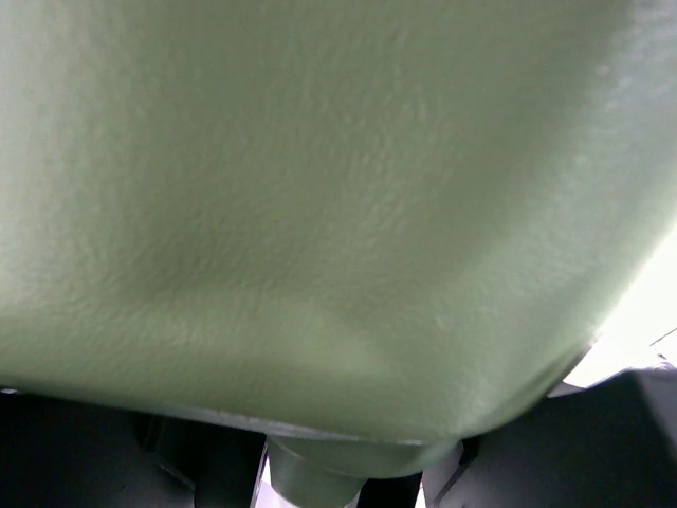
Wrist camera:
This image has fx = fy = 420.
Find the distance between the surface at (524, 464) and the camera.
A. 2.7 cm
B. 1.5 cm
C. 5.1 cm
C
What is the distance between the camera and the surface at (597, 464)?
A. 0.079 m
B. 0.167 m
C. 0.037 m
C
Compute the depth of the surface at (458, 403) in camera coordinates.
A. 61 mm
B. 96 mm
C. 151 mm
A
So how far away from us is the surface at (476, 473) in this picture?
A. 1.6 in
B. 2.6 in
B
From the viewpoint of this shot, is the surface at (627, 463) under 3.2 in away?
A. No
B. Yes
B
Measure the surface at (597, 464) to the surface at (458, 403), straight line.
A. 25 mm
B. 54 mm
A
